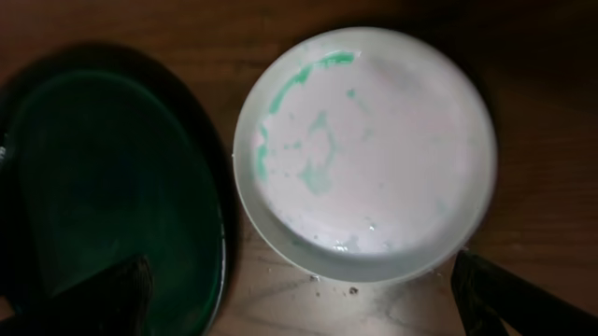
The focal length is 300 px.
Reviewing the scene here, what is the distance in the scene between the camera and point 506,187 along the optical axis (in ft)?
0.706

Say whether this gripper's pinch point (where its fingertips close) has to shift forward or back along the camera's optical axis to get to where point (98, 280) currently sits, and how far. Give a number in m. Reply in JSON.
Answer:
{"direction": "back", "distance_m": 0.022}

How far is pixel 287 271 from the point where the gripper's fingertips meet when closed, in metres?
0.195

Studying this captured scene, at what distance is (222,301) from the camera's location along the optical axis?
305 millimetres

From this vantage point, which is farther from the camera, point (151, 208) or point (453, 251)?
point (151, 208)

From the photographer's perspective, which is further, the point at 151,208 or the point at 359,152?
the point at 151,208

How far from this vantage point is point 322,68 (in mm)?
234

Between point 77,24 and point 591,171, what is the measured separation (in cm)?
47.3

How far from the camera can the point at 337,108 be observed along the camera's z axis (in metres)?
0.236

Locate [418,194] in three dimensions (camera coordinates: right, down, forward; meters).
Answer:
(0.091, 0.021, 0.226)

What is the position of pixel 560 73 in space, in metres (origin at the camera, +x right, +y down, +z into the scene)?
(0.174, -0.062, 0.198)

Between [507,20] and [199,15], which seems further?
[199,15]

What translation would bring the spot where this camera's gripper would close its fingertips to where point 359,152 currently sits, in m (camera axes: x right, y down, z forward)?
(0.049, -0.046, 0.141)

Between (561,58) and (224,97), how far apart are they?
252mm

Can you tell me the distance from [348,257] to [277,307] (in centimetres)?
9.3

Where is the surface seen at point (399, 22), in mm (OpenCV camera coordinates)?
(77, -107, 224)

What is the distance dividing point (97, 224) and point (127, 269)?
1.040 feet

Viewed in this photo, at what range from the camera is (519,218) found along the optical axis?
215mm

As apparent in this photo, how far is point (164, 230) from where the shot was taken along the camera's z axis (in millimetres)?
309

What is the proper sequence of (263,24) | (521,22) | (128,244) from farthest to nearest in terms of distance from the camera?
(128,244), (263,24), (521,22)

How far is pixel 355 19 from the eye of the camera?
23.4cm

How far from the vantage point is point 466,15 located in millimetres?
211

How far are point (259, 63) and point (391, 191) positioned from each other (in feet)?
0.505

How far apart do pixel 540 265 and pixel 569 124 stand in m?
0.100

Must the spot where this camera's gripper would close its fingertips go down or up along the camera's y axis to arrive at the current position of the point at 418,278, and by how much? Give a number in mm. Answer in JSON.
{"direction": "down", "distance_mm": 56}

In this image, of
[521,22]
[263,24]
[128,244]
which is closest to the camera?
[521,22]

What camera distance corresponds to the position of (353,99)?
0.232 meters
